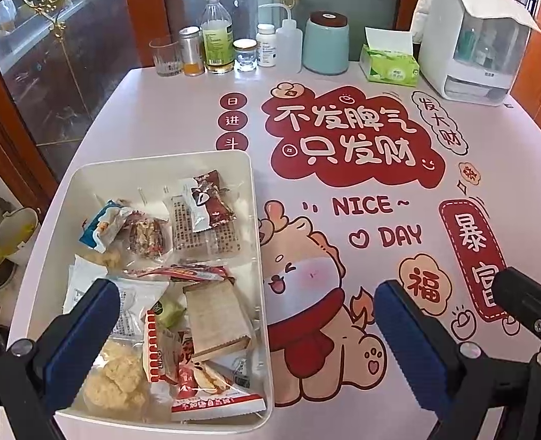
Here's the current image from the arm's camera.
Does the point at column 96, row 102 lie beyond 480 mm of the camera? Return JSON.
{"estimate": true}

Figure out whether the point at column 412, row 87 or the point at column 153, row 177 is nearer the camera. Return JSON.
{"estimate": "point at column 153, row 177"}

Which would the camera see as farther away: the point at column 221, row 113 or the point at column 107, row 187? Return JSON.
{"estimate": "point at column 221, row 113"}

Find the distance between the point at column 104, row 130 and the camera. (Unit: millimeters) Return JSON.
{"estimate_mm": 544}

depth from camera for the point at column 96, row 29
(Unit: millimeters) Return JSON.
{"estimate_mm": 625}

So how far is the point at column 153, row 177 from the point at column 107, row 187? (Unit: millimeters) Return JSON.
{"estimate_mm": 75}

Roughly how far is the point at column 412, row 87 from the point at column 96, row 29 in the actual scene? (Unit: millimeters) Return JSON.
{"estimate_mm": 838}

